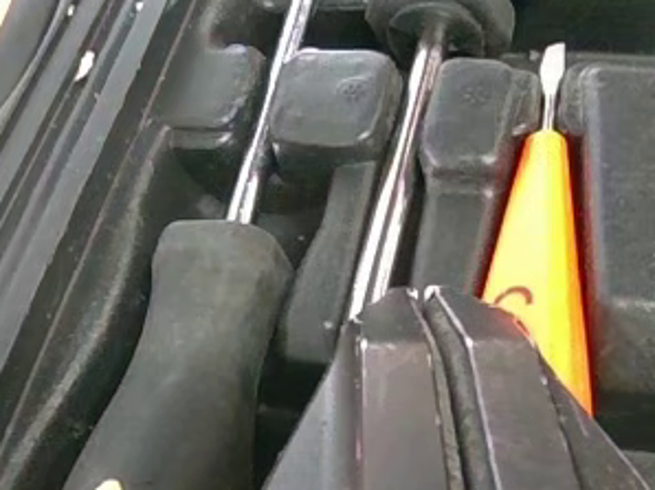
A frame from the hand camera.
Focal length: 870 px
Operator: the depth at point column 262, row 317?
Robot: Roughly 0.117 metres.
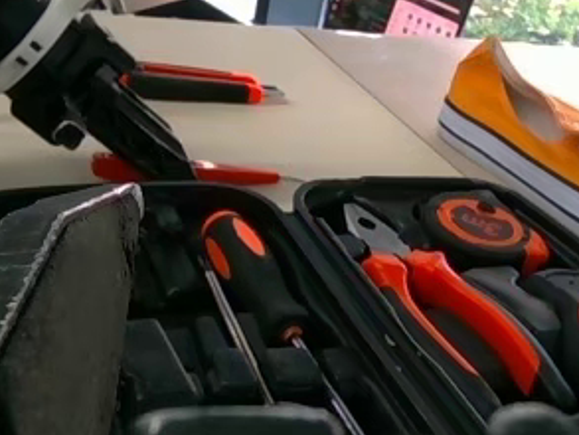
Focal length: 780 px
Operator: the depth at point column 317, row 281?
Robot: Roughly 0.317 metres.
